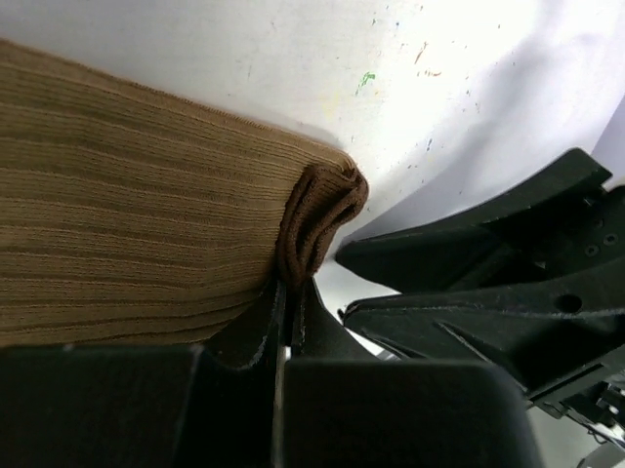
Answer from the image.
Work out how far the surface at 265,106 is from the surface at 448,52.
around 98 mm
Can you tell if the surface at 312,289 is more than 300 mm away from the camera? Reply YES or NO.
NO
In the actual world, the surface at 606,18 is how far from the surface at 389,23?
around 258 mm
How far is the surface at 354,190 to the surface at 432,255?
around 62 mm
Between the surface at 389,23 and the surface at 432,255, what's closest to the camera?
the surface at 389,23
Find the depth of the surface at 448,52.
around 163 mm
